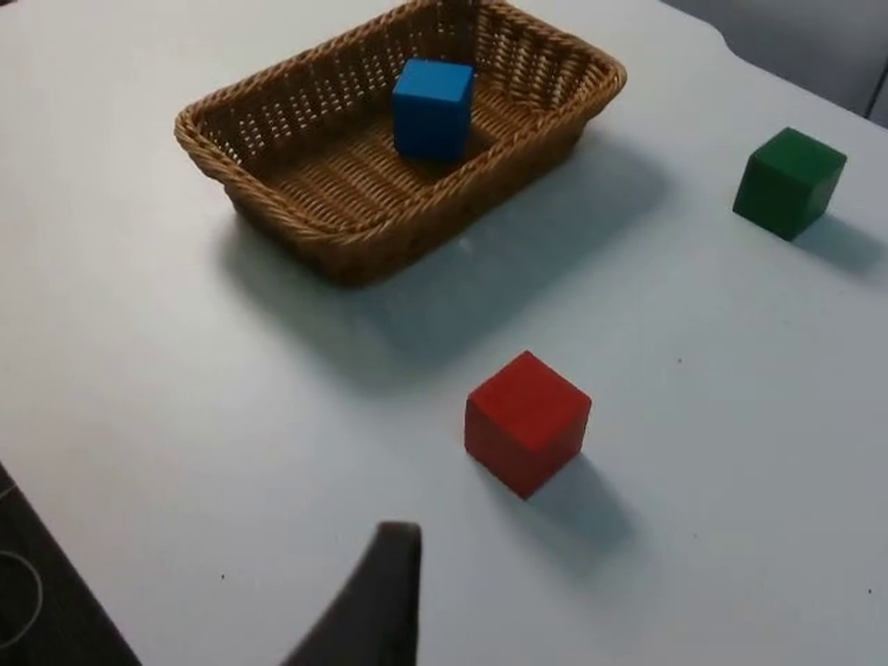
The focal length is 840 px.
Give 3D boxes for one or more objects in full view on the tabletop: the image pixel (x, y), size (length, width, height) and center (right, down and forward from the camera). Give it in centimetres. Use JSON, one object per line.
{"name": "red cube", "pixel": [523, 423], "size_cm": [5.2, 5.2, 5.1], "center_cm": [4.5, 5.6, 46.8]}

